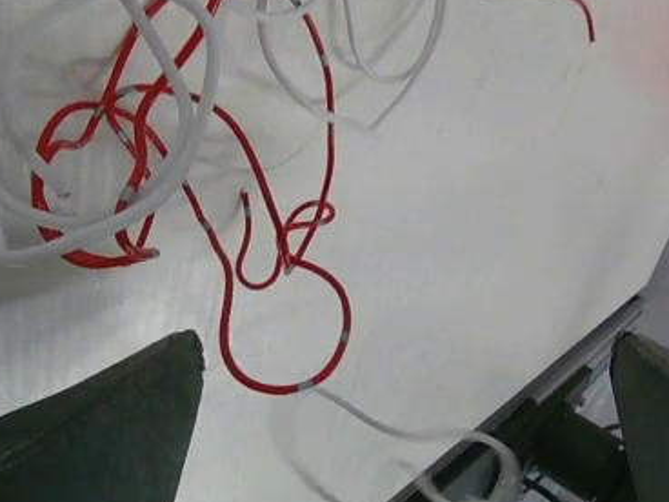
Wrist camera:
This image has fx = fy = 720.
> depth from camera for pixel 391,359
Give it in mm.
288 mm
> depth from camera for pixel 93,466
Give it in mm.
102 mm
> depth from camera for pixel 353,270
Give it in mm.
230 mm
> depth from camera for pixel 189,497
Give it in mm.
215 mm
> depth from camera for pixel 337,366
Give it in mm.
252 mm
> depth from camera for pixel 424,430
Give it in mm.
365 mm
